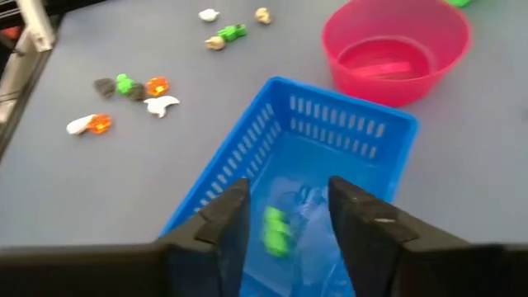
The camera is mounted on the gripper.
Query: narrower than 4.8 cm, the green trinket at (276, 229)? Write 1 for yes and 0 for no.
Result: 1
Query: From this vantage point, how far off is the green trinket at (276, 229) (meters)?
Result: That's 0.197 m.
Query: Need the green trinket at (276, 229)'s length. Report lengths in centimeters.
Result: Estimated 3.6 cm.
